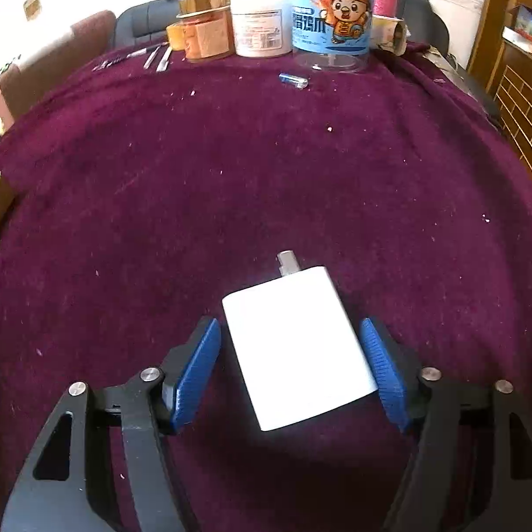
The charger is at a depth of 9.5 cm.
Width-wise, the charger comes in at 4.5 cm.
The charger at [298, 348] and the worktop at [258, 182] sit about 11.1 cm from each other.
